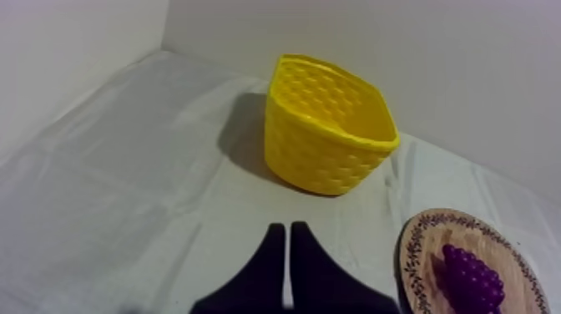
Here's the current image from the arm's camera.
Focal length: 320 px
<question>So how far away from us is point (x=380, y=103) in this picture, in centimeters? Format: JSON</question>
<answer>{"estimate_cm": 52}</answer>
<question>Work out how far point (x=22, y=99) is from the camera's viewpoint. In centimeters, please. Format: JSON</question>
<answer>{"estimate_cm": 33}</answer>
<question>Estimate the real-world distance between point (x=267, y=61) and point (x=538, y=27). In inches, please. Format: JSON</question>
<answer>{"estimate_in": 25}</answer>
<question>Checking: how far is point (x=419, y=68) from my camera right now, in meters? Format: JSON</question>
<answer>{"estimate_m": 0.63}</answer>
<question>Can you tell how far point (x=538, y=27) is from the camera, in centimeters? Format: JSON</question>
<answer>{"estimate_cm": 51}</answer>
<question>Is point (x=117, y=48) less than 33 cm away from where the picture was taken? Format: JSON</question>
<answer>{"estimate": false}</answer>
